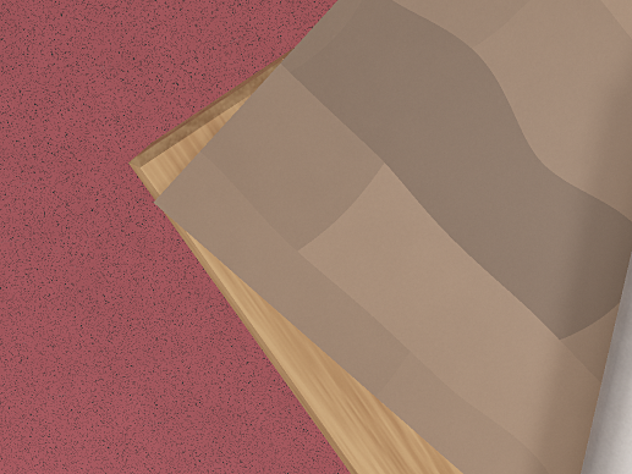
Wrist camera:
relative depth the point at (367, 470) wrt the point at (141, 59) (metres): -0.795
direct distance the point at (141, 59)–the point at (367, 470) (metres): 0.888
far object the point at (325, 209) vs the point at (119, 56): point at (119, 56)
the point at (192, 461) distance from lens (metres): 1.142
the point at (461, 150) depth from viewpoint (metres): 0.136
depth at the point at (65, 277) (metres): 1.038
